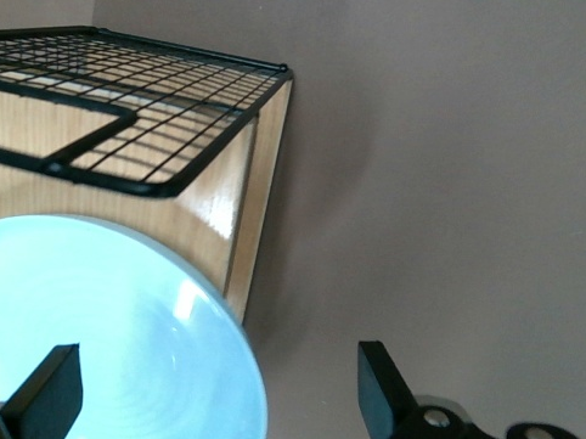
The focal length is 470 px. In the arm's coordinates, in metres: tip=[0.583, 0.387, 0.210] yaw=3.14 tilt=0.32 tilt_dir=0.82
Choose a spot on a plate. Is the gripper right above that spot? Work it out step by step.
Plate: at (22, 286)
Spot straight below the gripper: (294, 164)
Gap right in the image ≈ -0.113 m
Gap up in the image ≈ -0.015 m
Image right, in the arm's axes = (cos(yaw), sin(yaw)) = (cos(3.14), sin(3.14)) = (-1.000, 0.002)
Image up, in the arm's axes = (-sin(yaw), cos(yaw)) = (-0.002, -1.000)
Move = gap right × image right + gap up × image up = -0.113 × (-1.000, 0.002) + (-0.015) × (-0.002, -1.000) = (0.113, 0.015) m
Target = tip + move = (0.583, 0.387) + (0.113, 0.015) = (0.696, 0.402) m
Distance to move = √(0.113² + 0.015²) = 0.114 m
Lined up (within 0.02 m)? 0.114 ≥ 0.02, so no
